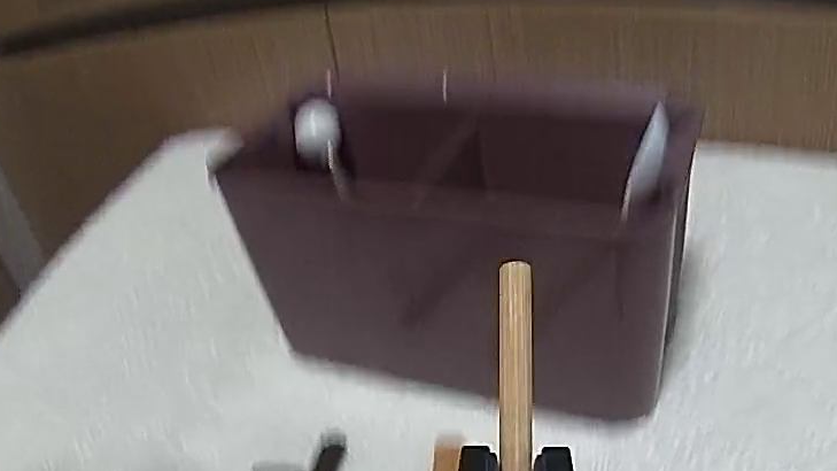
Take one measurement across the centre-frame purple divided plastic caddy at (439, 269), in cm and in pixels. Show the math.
Actual size ≈ 12.9 cm
Endpoints: (424, 382), (466, 84)
Apparent size = √((466 − 424)² + (382 − 84)²) = 301 px
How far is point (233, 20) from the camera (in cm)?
47.9
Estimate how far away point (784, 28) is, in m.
0.380
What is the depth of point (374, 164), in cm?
32.6
